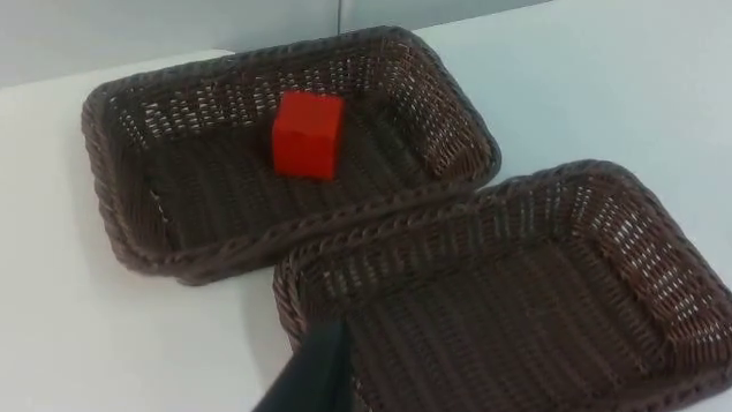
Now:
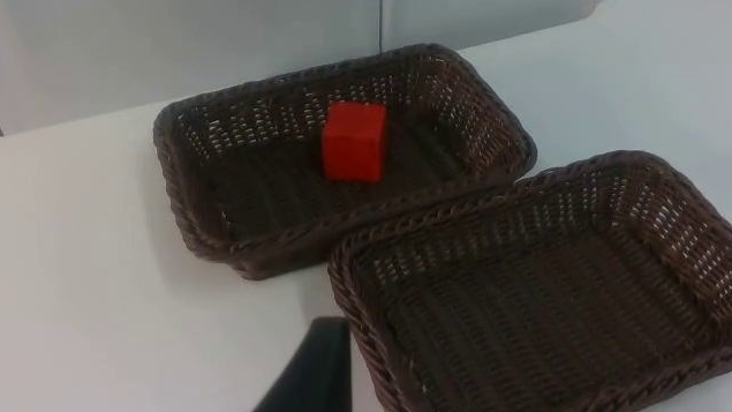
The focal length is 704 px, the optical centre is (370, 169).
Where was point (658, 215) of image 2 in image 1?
[621, 229]
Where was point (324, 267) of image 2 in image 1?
[270, 274]
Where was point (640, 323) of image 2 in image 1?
[596, 345]
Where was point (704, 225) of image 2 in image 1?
[668, 246]
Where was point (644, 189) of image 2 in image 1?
[608, 201]
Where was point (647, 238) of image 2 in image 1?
[607, 251]
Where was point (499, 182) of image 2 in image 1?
[460, 191]
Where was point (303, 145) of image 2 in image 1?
[252, 132]
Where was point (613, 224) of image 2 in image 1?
[574, 234]
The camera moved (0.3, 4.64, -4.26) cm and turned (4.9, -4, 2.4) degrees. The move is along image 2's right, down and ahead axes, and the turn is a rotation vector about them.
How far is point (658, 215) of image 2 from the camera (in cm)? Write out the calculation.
Match in image 1: (621, 229)
Lens distortion: small
Corrected for the turn = (621, 229) rotated by (-4.9, 4, -2.4) degrees = (685, 281)
Parallax in y = 281 - 215 = 66 px
Pixels from centre = 281 - 169 = 112 px
Depth = (focal length × move down - pixels from centre × move ahead) / parallax = (704 × 4.64 - 112 × (-4.26)) / 66 = (3266.56 - (-477.12)) / 66 = 3743.68 / 66 = 56.7 cm
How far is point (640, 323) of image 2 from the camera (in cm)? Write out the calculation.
Match in image 1: (596, 345)
Lens distortion: small
Corrected for the turn = (596, 345) rotated by (-4.9, 4, -2.4) degrees = (667, 405)
Parallax in y = 405 - 323 = 82 px
Pixels from centre = 405 - 169 = 236 px
Depth = (focal length × move down - pixels from centre × move ahead) / parallax = (704 × 4.64 - 236 × (-4.26)) / 82 = (3266.56 - (-1005.36)) / 82 = 4271.92 / 82 = 52.1 cm
